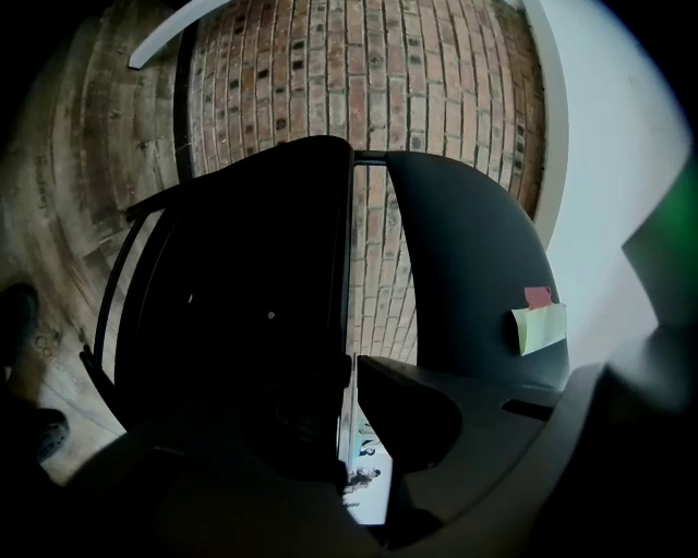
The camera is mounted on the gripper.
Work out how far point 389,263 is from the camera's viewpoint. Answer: Approx. 57.2 cm.
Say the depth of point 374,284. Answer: Approx. 62.4 cm.
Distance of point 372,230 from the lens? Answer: Approx. 51.6 cm.
